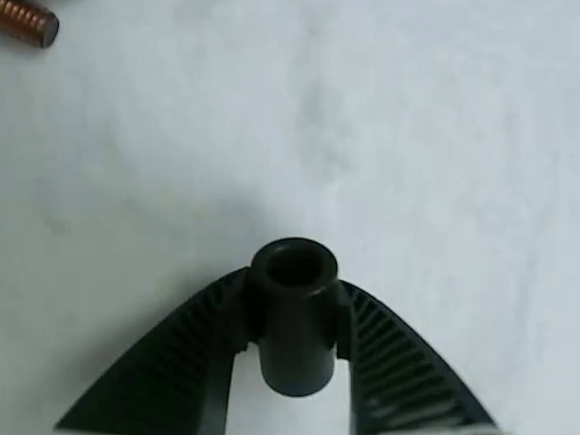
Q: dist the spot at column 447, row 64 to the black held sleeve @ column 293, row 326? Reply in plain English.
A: The real-world distance between the spot at column 447, row 64 and the black held sleeve @ column 293, row 326 is approximately 0.086 m.
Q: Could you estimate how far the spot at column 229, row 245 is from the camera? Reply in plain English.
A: The image puts the spot at column 229, row 245 at a depth of 0.134 m.
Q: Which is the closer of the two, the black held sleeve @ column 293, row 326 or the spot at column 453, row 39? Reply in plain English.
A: Comparing the black held sleeve @ column 293, row 326 with the spot at column 453, row 39, the nearer to the camera is the black held sleeve @ column 293, row 326.
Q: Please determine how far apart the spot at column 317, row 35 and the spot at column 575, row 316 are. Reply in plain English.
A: The straight-line distance between the spot at column 317, row 35 and the spot at column 575, row 316 is 0.107 m.
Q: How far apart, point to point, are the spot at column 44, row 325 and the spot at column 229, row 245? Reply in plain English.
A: The real-world distance between the spot at column 44, row 325 and the spot at column 229, row 245 is approximately 0.047 m.
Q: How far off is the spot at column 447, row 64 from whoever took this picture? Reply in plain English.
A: The z-distance from the camera to the spot at column 447, row 64 is 0.145 m.
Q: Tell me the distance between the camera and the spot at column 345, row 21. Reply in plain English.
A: The depth at the spot at column 345, row 21 is 0.141 m.
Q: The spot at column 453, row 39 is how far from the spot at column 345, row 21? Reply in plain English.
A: In the real scene, the spot at column 345, row 21 and the spot at column 453, row 39 are separated by 0.031 m, point to point.
